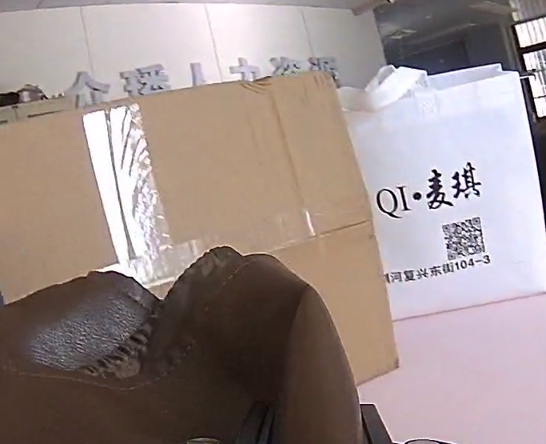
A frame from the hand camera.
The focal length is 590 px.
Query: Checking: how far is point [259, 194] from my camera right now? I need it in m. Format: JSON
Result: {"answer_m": 0.472}
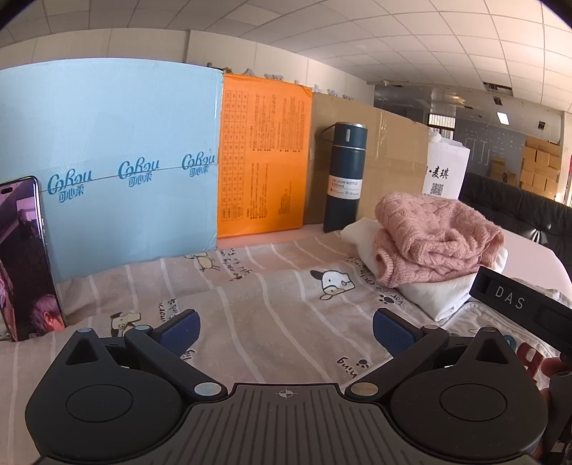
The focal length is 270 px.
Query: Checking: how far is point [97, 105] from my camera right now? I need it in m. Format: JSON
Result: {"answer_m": 0.199}
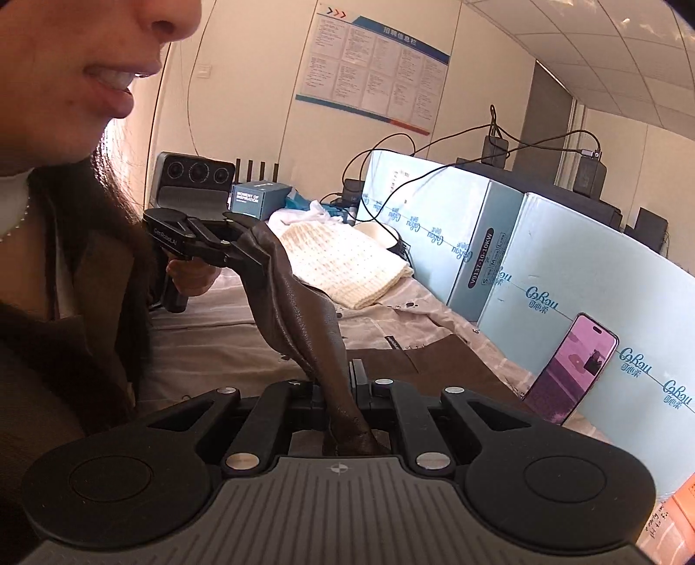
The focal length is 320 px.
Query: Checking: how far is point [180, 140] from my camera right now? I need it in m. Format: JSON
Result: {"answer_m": 1.704}
